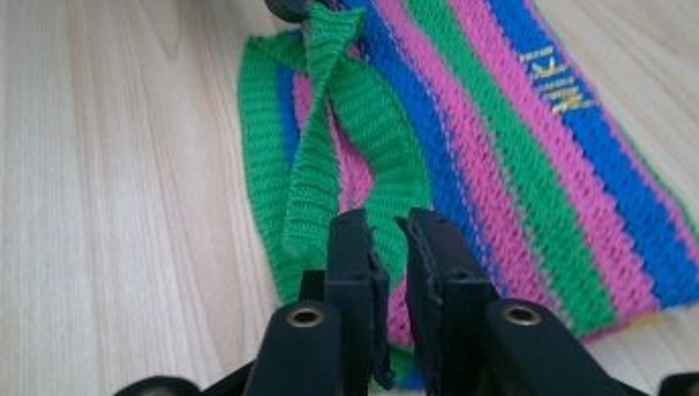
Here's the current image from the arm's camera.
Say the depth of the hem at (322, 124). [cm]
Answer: 16.4 cm
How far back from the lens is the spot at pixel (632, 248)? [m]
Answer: 0.142 m
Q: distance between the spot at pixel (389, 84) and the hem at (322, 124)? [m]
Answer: 0.031 m
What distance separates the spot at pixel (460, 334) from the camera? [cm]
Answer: 7.4 cm
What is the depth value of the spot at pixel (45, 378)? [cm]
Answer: 13.1 cm
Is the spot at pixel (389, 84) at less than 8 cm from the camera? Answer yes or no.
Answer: no
